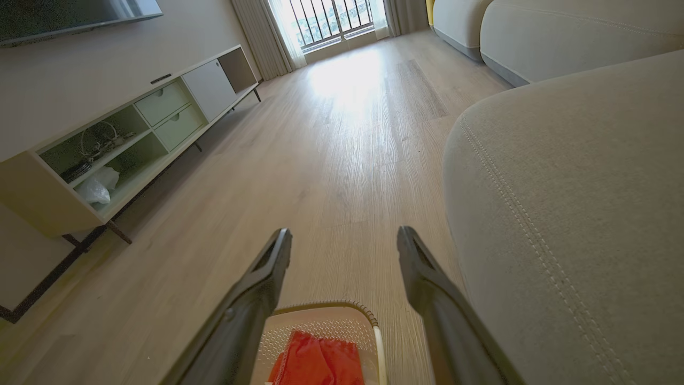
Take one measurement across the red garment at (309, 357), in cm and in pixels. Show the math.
True size ≈ 14.1 cm
Edge pixels: (278, 357), (359, 357)
Size in pixels = 359 - 278 = 81 px
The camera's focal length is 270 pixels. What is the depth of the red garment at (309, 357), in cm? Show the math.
Distance = focal length × true size / size in pixels = 270 × 14.1 / 81 = 47.0 cm
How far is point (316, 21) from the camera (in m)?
2.973
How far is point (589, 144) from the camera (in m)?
0.259
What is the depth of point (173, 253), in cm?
99.8
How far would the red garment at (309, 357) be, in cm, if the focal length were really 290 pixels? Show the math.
Distance = focal length × true size / size in pixels = 290 × 14.1 / 81 = 50.5 cm
